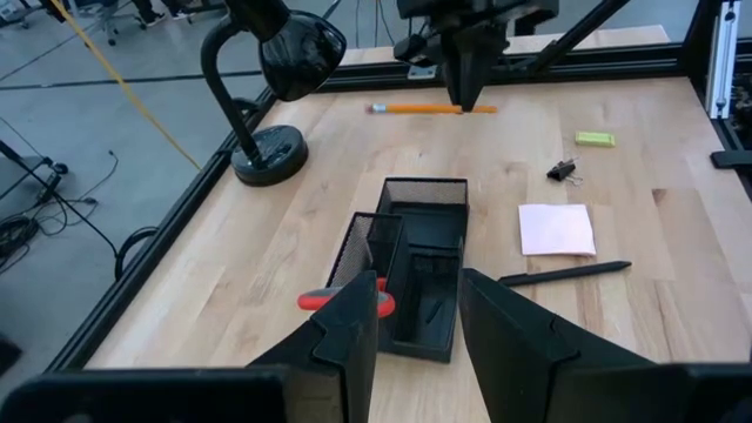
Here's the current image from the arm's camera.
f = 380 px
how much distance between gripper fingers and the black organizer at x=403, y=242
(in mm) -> 271 mm
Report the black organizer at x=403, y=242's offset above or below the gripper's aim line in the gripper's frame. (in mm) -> down: 100 mm
